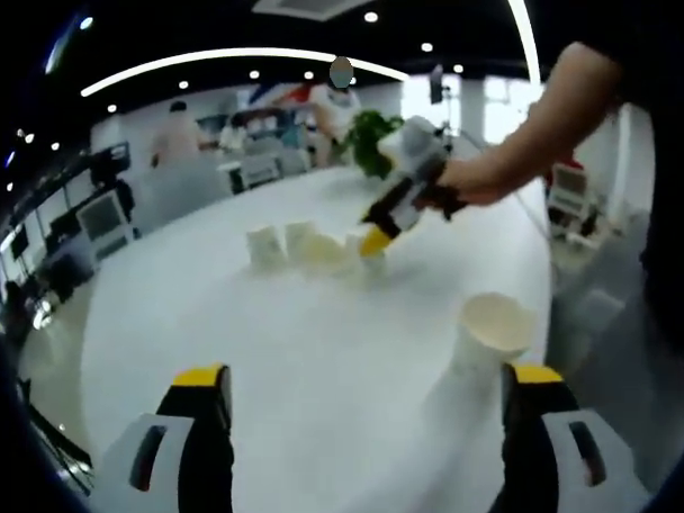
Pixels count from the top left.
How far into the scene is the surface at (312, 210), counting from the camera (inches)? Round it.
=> About 28 in
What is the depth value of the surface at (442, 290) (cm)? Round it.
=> About 35 cm
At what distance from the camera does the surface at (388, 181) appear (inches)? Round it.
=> About 33 in
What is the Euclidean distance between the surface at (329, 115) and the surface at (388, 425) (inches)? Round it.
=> About 66 in
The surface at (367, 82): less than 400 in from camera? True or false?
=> True
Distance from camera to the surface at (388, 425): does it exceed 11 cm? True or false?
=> True
